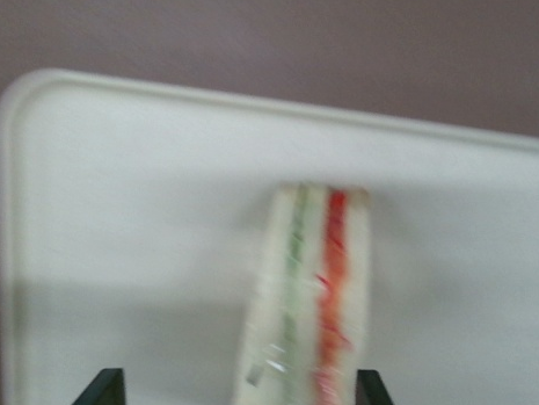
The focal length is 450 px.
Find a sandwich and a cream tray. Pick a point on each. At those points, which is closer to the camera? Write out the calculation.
Sandwich: pixel (307, 335), depth ≈ 20.9 cm
Cream tray: pixel (113, 231), depth ≈ 25.4 cm
Compare the depths: 20.9 < 25.4
Closer: sandwich
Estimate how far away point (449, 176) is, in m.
0.248
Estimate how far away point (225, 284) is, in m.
0.263
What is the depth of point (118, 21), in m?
0.226
